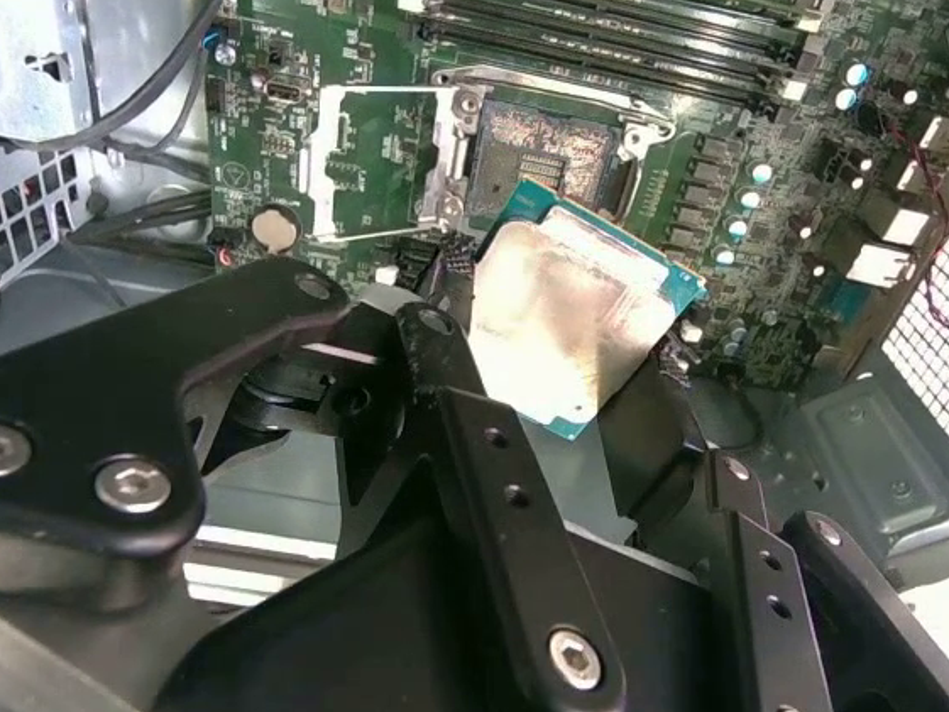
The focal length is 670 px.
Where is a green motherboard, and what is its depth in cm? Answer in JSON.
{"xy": [721, 109], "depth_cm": 27.5}
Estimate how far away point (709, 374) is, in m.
0.35
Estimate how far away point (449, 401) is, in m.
0.09
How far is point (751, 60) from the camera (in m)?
0.26
